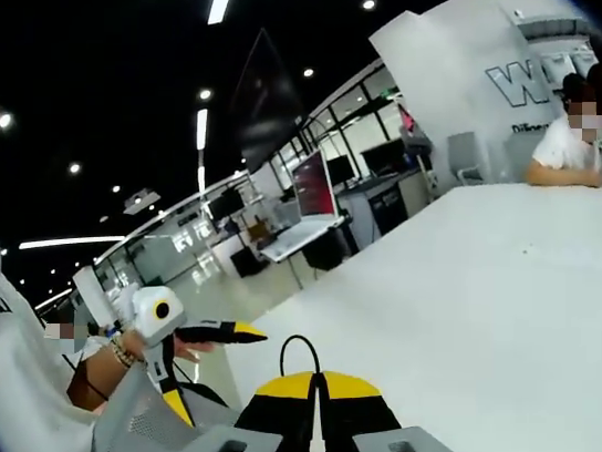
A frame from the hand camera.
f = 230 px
How far is pixel (398,360) from me, looking through this camera, in feet? No need to be exact.
1
Does pixel (360,230) appear closer to the camera than pixel (310,305) in this picture?
no
How far does pixel (390,379) sit from pixel (310,305), in feet? No need to be exact.
1
Report the depth value at pixel (272,289). Give it in feet. No need to be exact.
9
